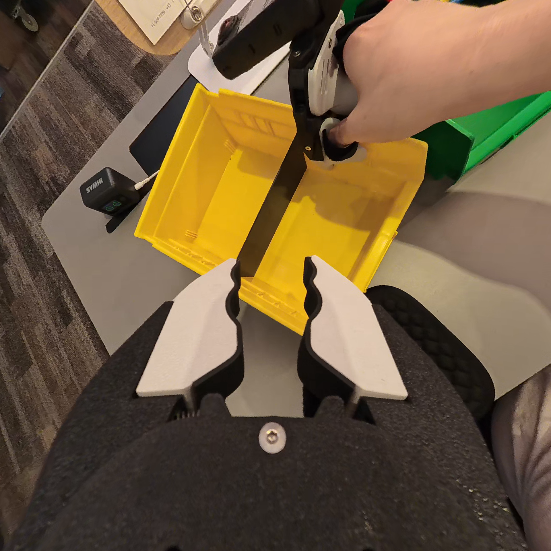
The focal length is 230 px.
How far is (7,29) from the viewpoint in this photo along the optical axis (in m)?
1.850

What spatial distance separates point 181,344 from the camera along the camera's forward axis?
74mm

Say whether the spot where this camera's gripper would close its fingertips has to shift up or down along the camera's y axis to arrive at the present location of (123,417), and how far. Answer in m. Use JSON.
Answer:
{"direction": "down", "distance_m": 0.043}

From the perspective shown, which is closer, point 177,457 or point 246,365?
point 177,457

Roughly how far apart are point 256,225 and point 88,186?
339mm

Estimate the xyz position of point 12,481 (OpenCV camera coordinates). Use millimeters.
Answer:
(-1706, 1336, 1500)

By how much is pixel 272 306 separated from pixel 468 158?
25.1cm

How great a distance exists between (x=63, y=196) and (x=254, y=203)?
462mm

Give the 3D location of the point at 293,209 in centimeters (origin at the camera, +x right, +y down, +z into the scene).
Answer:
(2.7, -9.9, 34.5)

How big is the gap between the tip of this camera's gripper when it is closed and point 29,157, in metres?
2.670

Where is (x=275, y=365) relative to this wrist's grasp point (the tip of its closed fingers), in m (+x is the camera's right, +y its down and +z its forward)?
(0.002, 0.142, 0.197)

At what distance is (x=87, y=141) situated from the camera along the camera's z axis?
1.602 metres

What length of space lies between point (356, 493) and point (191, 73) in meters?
0.604

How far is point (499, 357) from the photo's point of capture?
0.268 metres

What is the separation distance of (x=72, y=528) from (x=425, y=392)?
78 mm

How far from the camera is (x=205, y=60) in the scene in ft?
1.410

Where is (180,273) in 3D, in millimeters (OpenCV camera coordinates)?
(-165, -4, 403)

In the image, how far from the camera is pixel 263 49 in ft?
0.591

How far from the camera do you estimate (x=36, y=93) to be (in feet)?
6.052

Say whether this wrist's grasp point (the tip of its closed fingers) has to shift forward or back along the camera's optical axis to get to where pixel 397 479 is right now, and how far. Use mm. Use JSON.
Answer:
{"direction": "back", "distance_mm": 100}

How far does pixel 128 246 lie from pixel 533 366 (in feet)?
2.032

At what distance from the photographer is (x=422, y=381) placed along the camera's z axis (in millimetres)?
65

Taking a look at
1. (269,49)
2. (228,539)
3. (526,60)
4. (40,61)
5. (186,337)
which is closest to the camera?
(228,539)

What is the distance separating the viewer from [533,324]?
0.262 m

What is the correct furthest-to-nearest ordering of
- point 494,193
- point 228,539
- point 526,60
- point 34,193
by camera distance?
point 34,193
point 494,193
point 526,60
point 228,539

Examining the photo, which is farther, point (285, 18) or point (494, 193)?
point (494, 193)
